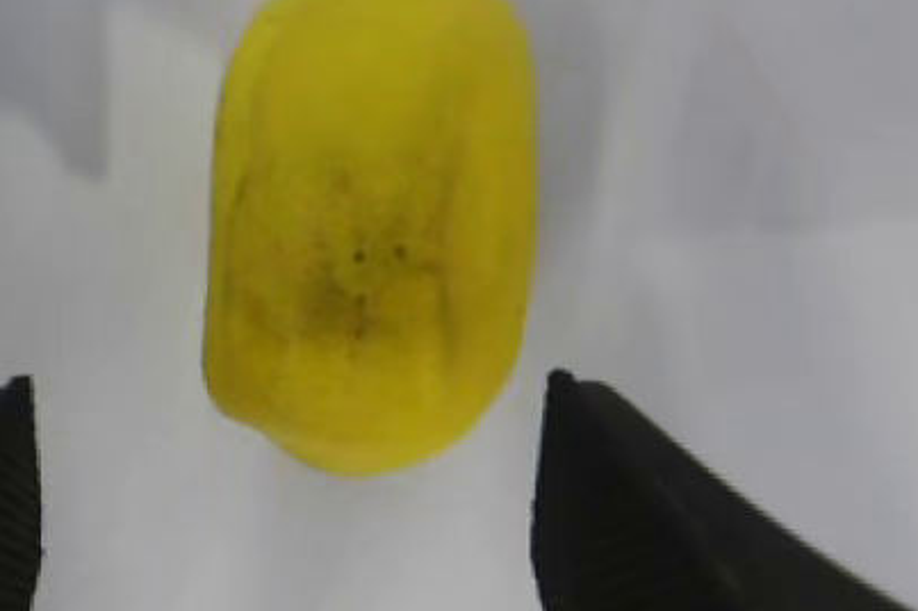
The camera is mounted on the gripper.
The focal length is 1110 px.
[request] What direction, left or right, puts the gripper in line with the lemon at pixel [374, 208]?
[reply] Right
[request] What distance along the pointing axis separates the jaws from the lemon at pixel [374, 208]?
[reply] 0.8 inches
